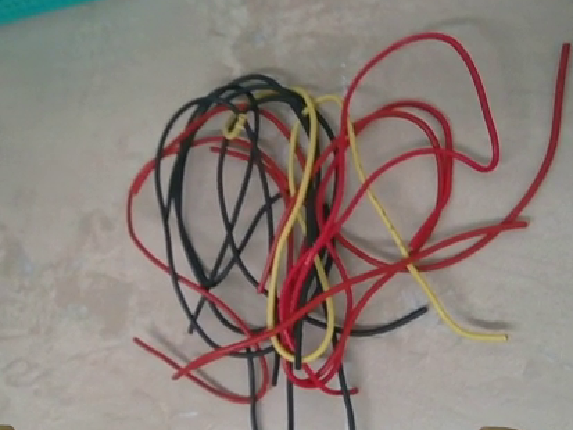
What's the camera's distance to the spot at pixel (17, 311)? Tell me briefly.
15.2 inches.
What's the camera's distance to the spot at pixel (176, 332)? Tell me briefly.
12.9 inches.
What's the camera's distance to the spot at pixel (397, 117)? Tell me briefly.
11.4 inches.
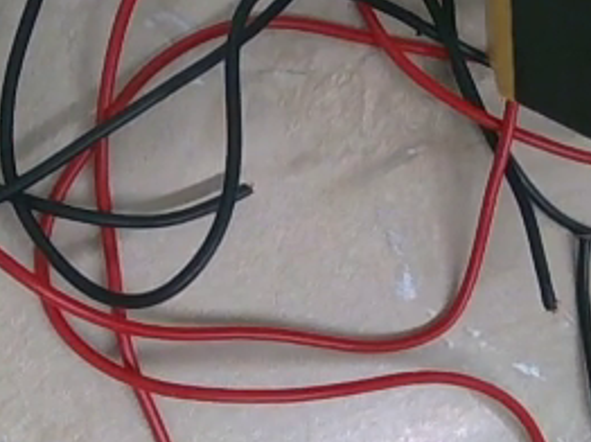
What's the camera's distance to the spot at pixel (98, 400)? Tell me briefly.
8.0 inches.
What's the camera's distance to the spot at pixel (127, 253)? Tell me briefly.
8.1 inches.
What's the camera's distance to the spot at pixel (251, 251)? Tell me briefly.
8.6 inches.
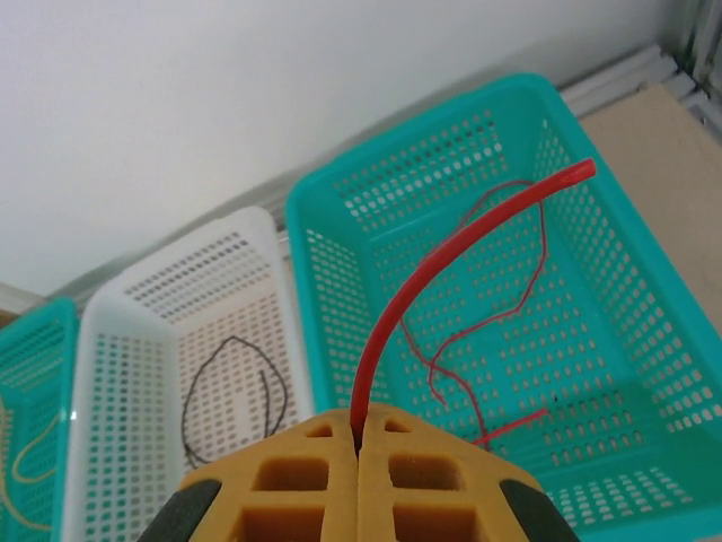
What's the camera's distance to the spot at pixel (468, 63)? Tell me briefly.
19.5 inches.
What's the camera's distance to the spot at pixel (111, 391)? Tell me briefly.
19.0 inches.
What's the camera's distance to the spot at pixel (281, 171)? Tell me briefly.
22.5 inches.
